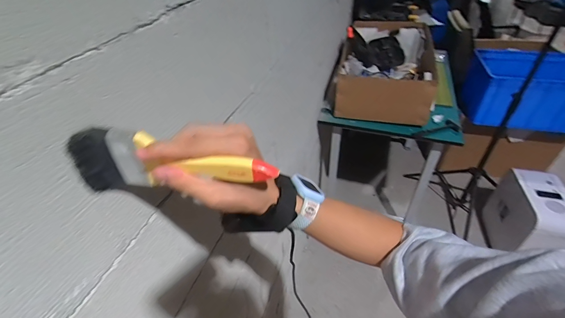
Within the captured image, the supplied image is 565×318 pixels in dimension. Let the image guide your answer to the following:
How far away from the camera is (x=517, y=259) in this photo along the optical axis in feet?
0.82

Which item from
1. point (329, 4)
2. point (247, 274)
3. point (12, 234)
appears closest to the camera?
point (12, 234)

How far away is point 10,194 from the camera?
22.0 cm

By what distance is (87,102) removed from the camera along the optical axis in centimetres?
26.3

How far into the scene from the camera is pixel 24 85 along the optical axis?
217mm

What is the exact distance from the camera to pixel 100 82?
0.890 feet

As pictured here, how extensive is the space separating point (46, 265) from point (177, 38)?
0.890 feet

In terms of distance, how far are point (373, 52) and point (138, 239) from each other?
4.385ft

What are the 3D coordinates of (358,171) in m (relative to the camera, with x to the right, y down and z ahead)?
(0.521, 0.082, 2.025)

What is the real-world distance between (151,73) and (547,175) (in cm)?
175.2

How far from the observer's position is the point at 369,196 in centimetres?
190.0

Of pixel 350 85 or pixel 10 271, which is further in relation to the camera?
pixel 350 85

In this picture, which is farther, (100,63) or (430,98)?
(430,98)

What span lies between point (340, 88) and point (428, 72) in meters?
0.34

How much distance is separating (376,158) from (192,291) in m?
1.73

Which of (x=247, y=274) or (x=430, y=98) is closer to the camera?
(x=247, y=274)

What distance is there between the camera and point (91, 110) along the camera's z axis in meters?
0.27

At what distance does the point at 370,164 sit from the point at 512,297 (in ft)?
6.08

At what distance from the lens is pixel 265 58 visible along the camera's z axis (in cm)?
62.7

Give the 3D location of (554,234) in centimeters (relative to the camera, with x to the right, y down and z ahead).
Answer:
(116.9, 32.6, 127.9)

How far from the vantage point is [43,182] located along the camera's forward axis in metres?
0.24

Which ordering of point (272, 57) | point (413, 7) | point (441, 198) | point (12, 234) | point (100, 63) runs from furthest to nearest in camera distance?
point (441, 198) > point (413, 7) > point (272, 57) > point (100, 63) > point (12, 234)

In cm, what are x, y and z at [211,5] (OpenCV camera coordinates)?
(-9.9, -21.4, 41.5)
